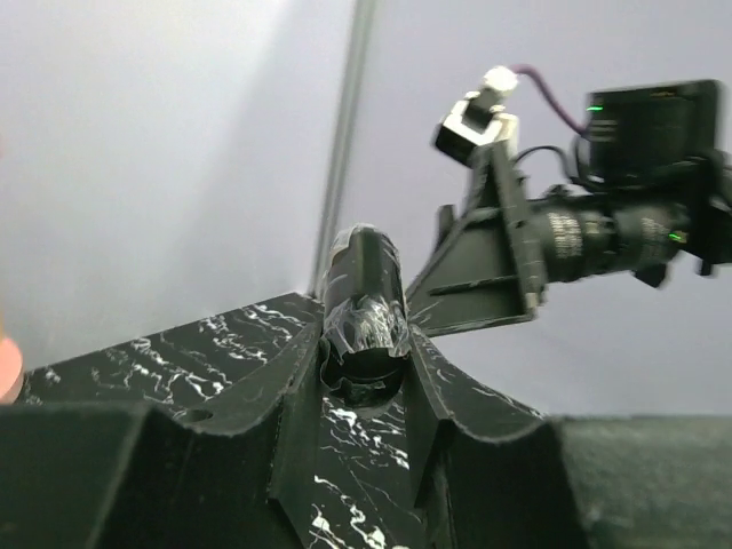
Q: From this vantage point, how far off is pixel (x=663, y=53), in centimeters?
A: 62.9 cm
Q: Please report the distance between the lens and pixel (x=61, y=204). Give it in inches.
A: 22.4 in
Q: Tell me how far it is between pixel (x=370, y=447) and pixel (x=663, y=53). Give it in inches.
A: 27.2 in
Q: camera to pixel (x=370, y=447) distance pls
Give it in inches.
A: 23.5 in
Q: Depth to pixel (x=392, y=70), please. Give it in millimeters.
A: 867 mm
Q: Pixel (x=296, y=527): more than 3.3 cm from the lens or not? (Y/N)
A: Y
